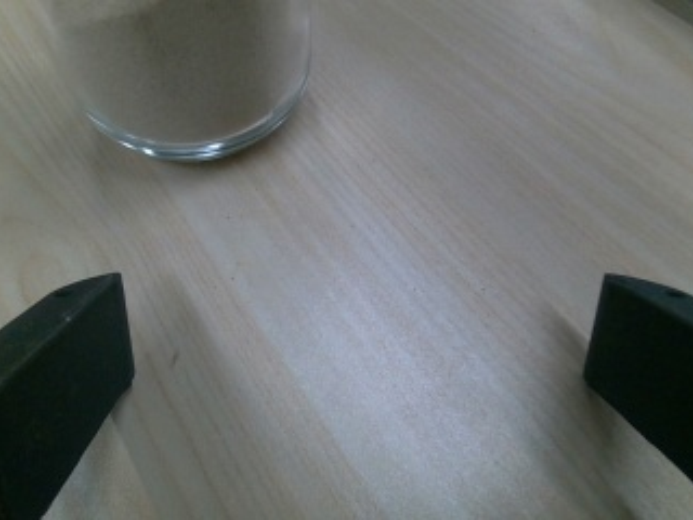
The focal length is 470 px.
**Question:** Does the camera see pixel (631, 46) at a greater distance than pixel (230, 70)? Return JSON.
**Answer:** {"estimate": true}

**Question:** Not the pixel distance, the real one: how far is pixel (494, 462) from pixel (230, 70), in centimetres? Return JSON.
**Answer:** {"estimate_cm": 6}

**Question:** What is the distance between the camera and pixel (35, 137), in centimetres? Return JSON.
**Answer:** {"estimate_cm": 7}

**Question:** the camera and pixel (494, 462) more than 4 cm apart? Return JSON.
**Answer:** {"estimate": true}

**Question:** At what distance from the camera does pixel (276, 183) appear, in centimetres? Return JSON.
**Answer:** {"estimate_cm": 7}

